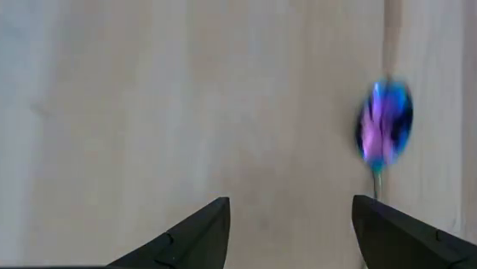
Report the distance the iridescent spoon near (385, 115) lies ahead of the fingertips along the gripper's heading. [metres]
0.063
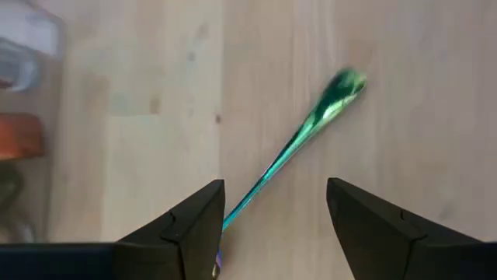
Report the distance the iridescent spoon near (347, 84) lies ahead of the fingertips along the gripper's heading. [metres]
0.050
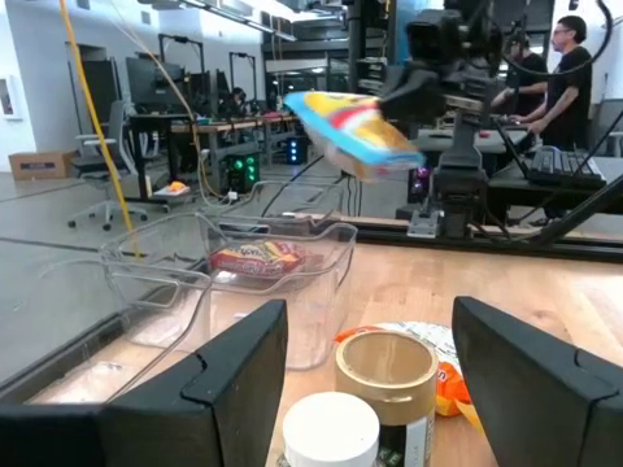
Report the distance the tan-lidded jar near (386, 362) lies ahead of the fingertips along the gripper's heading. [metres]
0.114
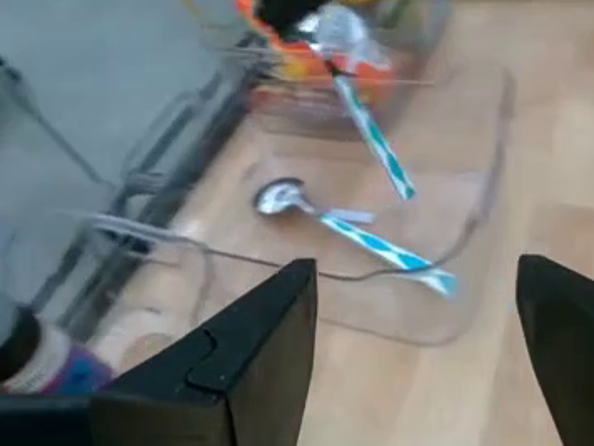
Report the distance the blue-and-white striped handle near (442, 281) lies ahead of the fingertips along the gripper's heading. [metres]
0.231
